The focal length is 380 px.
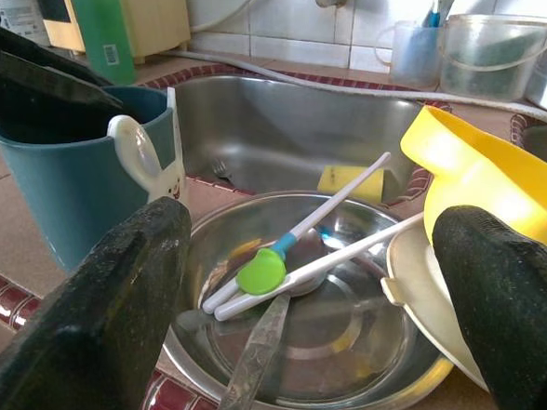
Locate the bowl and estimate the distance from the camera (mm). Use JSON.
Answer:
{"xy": [353, 371], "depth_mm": 167}

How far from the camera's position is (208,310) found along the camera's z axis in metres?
0.194

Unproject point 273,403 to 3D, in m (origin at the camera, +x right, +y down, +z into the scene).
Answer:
(0.000, 0.081, 0.154)

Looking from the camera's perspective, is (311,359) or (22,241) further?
(22,241)

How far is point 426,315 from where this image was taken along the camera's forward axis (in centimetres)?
15.3

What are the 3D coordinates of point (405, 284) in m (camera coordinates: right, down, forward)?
(0.059, 0.036, 0.169)

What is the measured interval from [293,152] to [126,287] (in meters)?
0.584

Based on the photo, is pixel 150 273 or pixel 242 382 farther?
pixel 242 382

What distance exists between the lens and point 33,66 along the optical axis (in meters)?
0.164

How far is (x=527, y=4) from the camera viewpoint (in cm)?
46.5

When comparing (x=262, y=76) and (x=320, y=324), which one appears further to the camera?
(x=262, y=76)

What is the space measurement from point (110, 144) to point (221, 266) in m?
0.093

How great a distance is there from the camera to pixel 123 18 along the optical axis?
1.661ft

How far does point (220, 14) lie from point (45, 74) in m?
0.577

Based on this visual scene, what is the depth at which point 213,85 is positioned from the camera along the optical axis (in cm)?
61.8

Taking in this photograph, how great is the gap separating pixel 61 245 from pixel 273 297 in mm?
110

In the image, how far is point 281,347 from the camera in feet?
0.591

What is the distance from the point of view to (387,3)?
53.7 centimetres

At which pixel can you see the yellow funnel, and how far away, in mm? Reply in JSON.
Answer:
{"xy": [483, 184], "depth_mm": 134}
